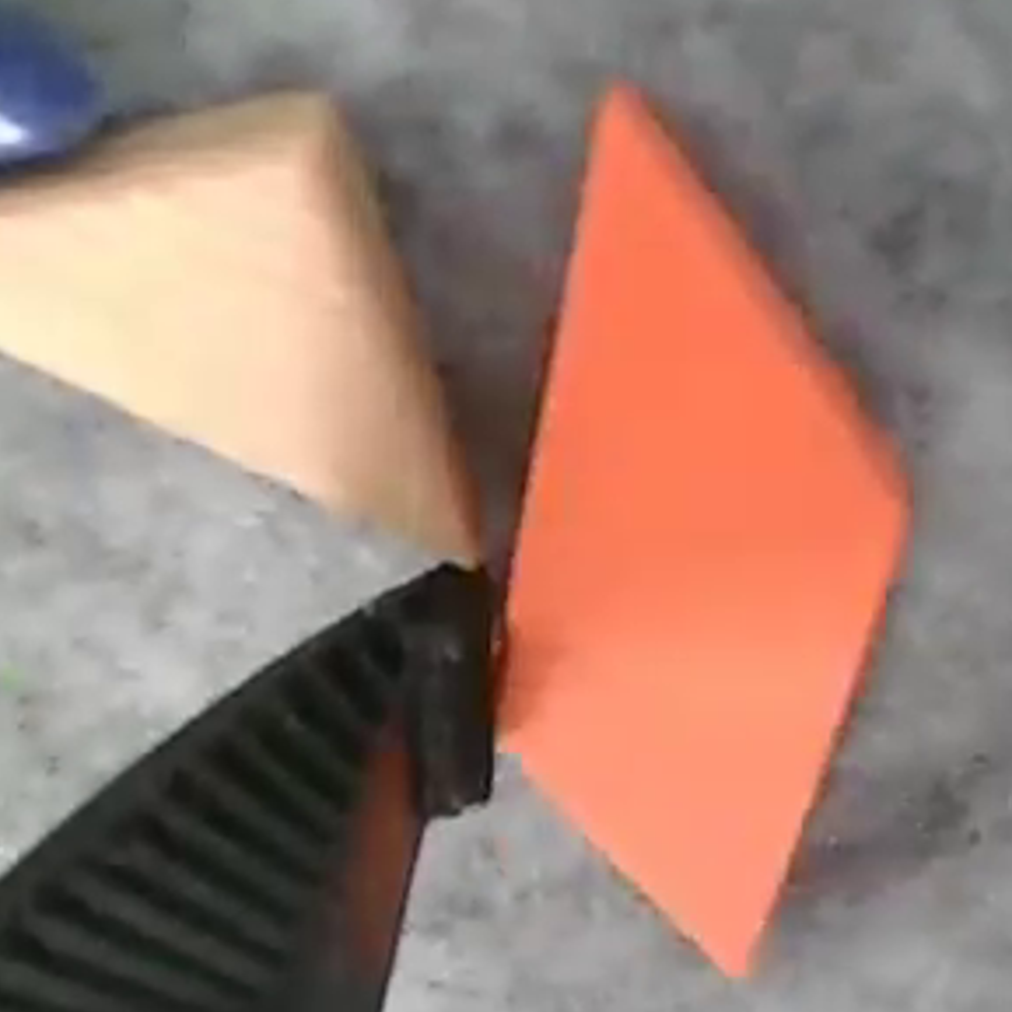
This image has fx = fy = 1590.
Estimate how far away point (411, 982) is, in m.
0.142
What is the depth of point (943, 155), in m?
0.099
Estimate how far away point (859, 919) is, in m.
0.134
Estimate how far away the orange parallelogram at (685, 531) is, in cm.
10.4
